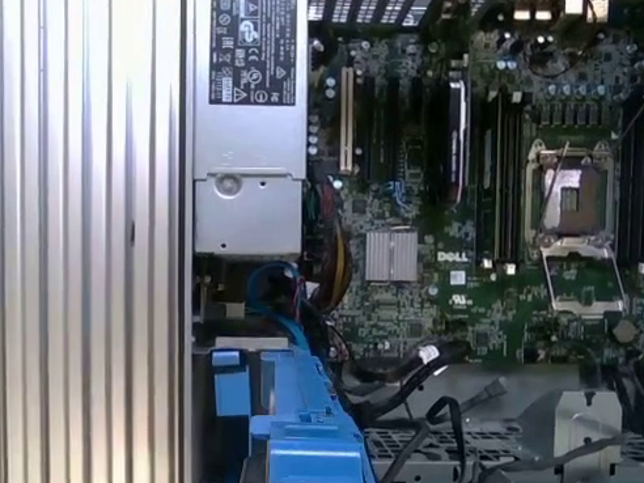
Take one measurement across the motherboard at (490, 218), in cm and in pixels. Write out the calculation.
Physical size ≈ 28.3 cm
Endpoints: (487, 362), (495, 24)
Size in the image = √((495 - 487)² + (362 - 24)²) = 338 px
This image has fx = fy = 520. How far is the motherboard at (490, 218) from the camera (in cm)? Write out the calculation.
Distance = focal length · physical size / size in the image = 520 · 28.3 / 338 = 43.5 cm
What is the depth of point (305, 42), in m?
0.30
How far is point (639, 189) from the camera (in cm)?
43.4
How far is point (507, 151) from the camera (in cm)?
43.0
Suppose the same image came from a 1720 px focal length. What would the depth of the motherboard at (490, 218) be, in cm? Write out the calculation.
Distance = focal length · physical size / size in the image = 1720 · 28.3 / 338 = 144.0 cm
